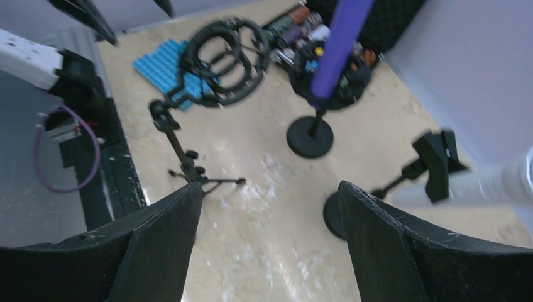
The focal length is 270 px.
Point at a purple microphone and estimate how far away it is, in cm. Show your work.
Position in the image: (342, 38)
Endpoints: (327, 40), (351, 51)
Span in the image = √((351 - 327)² + (51 - 40)²) = 26 px
Real span ≈ 3.2 cm
Depth = focal length × real span / span in the image = 270 × 3.2 / 26 = 33.2 cm
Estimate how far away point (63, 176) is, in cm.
55.2
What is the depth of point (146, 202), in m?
0.549
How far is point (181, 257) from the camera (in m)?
0.110
